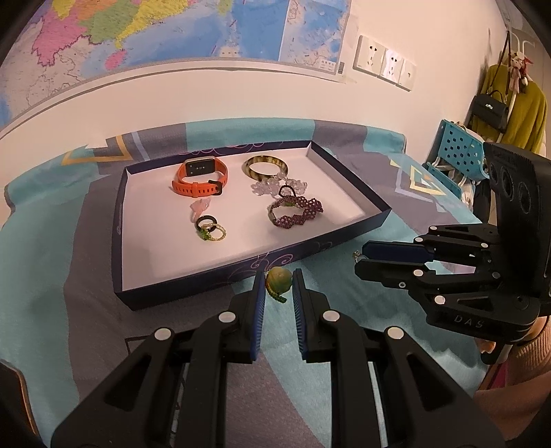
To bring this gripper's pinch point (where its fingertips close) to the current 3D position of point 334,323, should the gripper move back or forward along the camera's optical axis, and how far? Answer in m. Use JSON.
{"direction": "back", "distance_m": 0.058}

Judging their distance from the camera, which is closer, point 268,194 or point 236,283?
point 236,283

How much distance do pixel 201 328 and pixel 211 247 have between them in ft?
0.42

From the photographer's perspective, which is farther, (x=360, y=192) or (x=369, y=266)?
(x=360, y=192)

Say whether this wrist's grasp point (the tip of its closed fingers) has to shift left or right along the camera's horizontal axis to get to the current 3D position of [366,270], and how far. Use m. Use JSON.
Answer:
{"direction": "right", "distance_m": 0.066}

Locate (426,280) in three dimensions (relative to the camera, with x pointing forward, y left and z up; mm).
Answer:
(104, -93, -36)

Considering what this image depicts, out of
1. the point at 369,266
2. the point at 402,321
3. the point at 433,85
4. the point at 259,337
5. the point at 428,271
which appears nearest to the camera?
the point at 259,337

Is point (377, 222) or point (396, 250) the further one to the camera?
point (377, 222)

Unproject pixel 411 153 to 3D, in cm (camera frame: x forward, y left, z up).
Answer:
(65.9, -51.4, 26.2)

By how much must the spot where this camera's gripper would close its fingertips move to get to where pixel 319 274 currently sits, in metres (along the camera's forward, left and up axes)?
(0.062, -0.040, -0.014)

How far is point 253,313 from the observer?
8.1 cm

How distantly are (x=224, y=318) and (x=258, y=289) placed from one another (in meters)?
0.03

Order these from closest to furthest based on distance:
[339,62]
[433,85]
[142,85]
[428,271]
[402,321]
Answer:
1. [428,271]
2. [402,321]
3. [142,85]
4. [339,62]
5. [433,85]

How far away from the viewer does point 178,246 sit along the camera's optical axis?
0.607 feet

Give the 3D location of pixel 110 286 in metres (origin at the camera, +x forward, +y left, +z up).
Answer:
(0.139, 0.149, -0.058)

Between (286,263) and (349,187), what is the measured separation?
0.17 m

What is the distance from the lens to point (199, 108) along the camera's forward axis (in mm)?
303

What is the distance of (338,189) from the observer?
11.84 inches

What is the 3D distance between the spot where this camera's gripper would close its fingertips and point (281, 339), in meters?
0.06

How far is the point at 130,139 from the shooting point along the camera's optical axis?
0.26 metres

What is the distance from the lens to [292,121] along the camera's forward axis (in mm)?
383

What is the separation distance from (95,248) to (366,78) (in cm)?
58.4

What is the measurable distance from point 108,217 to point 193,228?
0.378 feet

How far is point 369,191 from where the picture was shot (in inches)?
10.32

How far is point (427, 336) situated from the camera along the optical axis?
149 mm

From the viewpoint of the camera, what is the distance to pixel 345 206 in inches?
10.70
